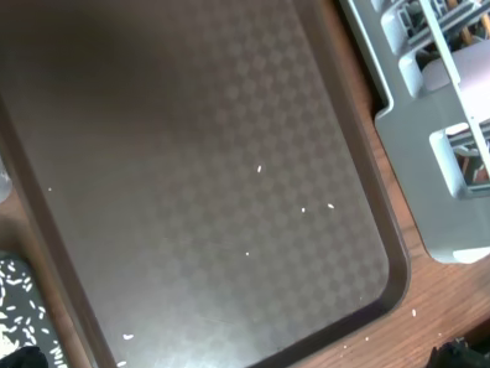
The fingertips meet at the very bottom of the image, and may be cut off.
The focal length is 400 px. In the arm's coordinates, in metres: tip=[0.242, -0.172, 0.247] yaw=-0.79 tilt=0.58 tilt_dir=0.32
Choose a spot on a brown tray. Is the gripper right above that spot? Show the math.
Brown tray: pixel (168, 109)
Going straight down, the gripper lands at: (150, 280)
Gap right in the picture ≈ 0.011 m
Gap up in the picture ≈ 0.146 m
Picture right, in the arm's axes = (cos(yaw), sin(yaw)) = (cos(-0.79), sin(-0.79)) = (0.704, -0.710)
Picture up, in the arm's axes = (-sin(yaw), cos(yaw)) = (0.710, 0.704)
Move = gap right × picture right + gap up × picture up = 0.011 × (0.704, -0.710) + 0.146 × (0.710, 0.704) = (0.111, 0.095) m
New position = tip + move = (0.242, -0.172) + (0.111, 0.095) = (0.353, -0.077) m
Distance to move = √(0.111² + 0.095²) = 0.146 m
Lined up (within 0.02 m)? 0.146 ≥ 0.02, so no
